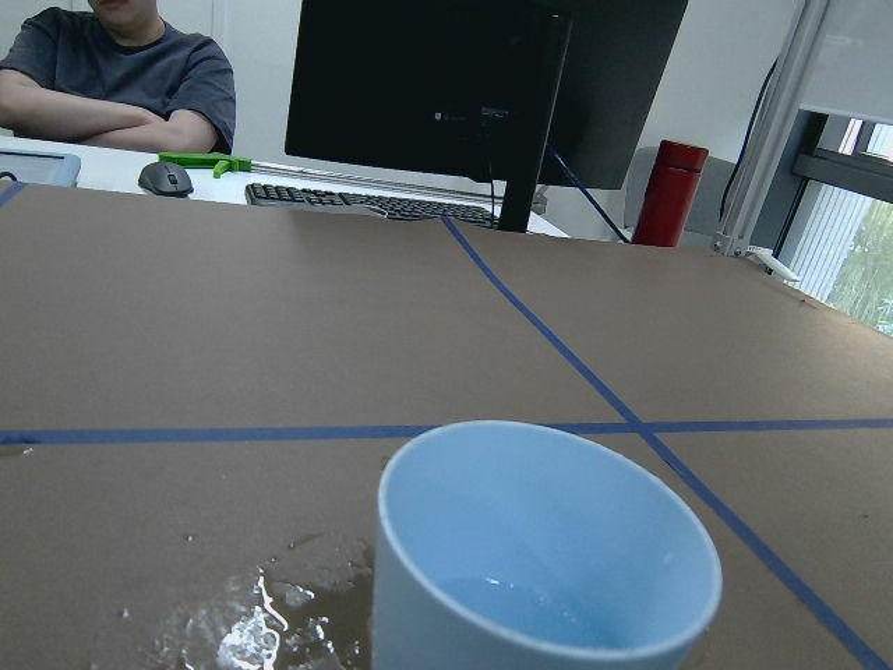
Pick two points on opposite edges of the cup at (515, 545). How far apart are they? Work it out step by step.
Real span ≈ 7.6 cm
Opposite edges: (376, 545), (713, 545)
Span in pixels = 713 − 376 = 337 px
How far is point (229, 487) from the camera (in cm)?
26.2
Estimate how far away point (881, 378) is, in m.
0.520
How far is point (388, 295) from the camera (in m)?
0.491
